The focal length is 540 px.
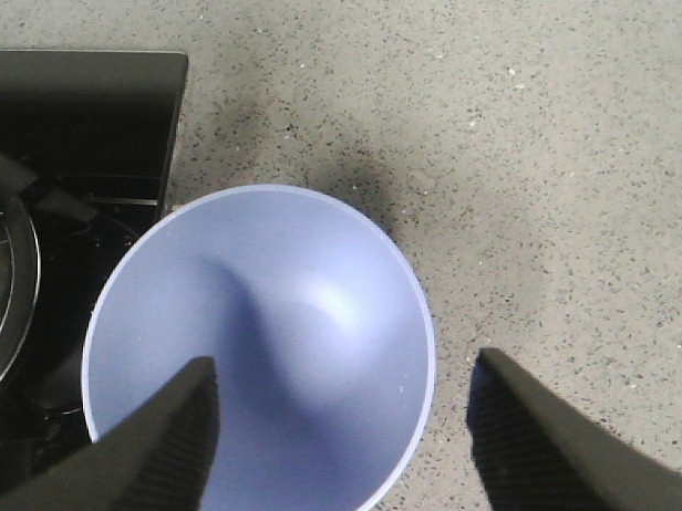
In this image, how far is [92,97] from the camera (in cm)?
35.2

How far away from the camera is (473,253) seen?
30.0 centimetres

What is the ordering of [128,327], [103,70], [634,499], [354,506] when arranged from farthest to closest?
1. [103,70]
2. [128,327]
3. [354,506]
4. [634,499]

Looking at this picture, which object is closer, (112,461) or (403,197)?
(112,461)

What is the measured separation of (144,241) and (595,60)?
273 millimetres

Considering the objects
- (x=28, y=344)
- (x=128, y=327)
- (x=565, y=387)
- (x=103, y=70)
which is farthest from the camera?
(x=103, y=70)

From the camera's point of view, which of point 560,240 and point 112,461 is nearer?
point 112,461

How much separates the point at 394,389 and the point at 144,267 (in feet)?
0.43

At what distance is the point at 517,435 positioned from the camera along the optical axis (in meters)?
0.09

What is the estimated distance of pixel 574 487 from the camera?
0.07m

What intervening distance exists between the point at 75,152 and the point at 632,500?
0.36 m

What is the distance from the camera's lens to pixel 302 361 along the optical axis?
0.29 m

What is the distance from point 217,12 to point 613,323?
31.0 centimetres

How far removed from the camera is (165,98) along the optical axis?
1.134 ft

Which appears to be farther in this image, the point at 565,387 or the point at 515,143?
the point at 515,143

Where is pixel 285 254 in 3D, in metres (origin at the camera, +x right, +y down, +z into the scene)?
(-0.028, 0.000, 0.270)

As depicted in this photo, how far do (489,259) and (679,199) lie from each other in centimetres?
10.6

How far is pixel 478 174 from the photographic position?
0.31 m

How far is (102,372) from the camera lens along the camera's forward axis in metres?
0.24

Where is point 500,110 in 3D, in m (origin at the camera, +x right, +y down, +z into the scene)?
(0.095, -0.086, 0.320)

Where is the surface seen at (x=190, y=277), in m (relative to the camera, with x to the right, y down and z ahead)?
(-0.074, 0.011, 0.270)

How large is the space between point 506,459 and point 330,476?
16.8cm

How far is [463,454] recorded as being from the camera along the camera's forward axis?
276mm
